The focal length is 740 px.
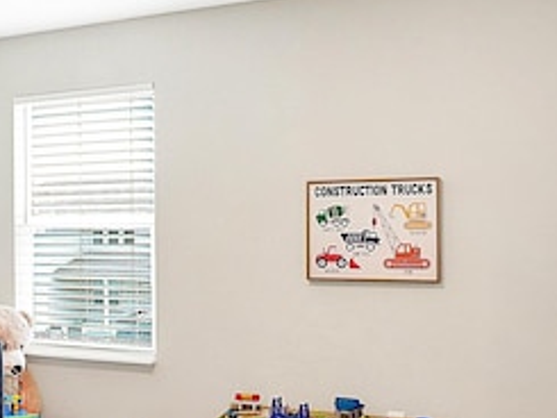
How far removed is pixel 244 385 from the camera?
4.18 metres

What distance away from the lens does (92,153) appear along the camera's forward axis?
4585 millimetres

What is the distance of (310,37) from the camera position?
415 cm

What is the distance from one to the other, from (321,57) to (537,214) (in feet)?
4.26

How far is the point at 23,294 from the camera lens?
463cm

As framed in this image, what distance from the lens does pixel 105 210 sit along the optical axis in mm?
4545

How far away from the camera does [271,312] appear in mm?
4153

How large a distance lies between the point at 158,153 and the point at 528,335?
2.13 m

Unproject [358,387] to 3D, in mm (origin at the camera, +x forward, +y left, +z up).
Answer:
(4027, -390, -932)

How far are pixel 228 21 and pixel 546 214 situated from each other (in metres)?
1.89

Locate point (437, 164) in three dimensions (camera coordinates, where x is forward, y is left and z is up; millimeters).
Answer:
(3994, -749, 212)

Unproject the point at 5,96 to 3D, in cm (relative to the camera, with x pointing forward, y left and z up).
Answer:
(462, 176, 74)

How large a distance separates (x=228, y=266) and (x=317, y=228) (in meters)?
0.54

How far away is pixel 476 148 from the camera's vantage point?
396 centimetres

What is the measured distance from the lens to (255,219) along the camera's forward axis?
4.21m

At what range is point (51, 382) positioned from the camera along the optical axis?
449 centimetres

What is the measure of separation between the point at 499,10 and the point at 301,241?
145 centimetres

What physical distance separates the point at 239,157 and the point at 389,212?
0.85 metres
